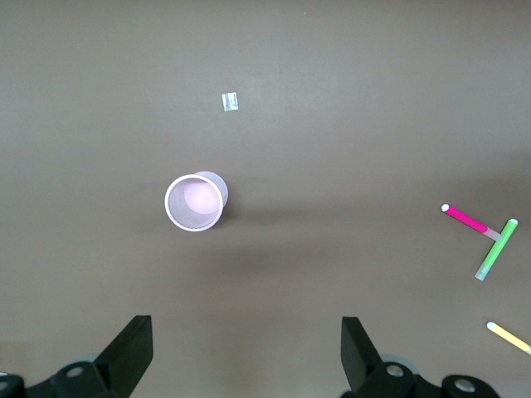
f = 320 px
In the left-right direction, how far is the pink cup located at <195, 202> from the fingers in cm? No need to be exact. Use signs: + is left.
+12
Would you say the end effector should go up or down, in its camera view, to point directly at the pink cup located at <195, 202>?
up
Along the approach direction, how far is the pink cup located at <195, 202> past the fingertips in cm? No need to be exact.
43
